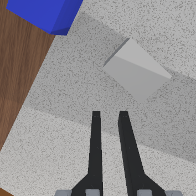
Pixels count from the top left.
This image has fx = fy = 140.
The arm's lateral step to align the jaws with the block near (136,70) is 0.8 in right.
